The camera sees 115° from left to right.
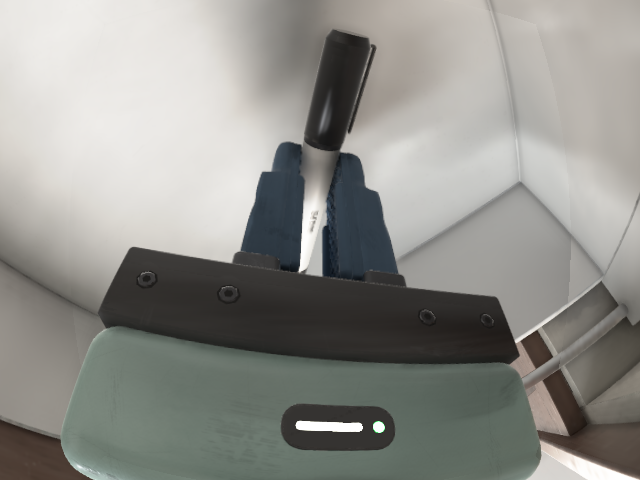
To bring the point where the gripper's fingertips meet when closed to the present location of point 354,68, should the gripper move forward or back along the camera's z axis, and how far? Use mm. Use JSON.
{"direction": "back", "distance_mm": 44}

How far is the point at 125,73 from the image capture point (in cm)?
12.1

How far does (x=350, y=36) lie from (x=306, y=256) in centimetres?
11.4

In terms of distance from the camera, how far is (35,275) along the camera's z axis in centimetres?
18.4

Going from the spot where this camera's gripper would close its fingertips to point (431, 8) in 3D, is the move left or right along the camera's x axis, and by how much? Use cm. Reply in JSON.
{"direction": "right", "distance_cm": 6.3}

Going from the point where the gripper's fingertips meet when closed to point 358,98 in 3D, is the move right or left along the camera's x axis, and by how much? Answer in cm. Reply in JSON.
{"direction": "right", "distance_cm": 1.8}

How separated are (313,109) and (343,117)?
0.012 m

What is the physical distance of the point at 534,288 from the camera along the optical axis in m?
0.202

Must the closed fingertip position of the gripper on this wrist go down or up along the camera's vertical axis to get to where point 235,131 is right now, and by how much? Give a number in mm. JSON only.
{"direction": "up", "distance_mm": 27}

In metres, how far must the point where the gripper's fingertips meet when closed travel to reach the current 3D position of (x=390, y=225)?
0.115

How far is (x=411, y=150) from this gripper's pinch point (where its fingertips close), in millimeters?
85

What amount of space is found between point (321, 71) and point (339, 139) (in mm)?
30

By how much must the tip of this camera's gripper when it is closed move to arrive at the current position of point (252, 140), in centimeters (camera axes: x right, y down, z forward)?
(-3.5, -2.3, 1.9)

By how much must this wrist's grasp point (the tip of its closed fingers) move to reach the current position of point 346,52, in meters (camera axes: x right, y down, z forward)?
(0.012, -0.035, -0.049)

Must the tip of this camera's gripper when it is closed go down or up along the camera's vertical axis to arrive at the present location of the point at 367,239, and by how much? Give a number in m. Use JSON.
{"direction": "down", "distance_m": 0.032}

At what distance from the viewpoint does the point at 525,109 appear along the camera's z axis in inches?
6.97

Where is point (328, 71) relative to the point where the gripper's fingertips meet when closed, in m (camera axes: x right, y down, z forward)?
(0.006, -0.031, -0.042)

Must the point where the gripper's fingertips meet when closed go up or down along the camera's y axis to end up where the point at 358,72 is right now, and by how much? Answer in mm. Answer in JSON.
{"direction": "up", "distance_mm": 31}

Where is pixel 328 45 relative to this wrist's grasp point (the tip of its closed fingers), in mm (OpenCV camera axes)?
(6, -40, -47)

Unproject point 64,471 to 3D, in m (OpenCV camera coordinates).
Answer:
(-0.182, 0.165, 0.132)
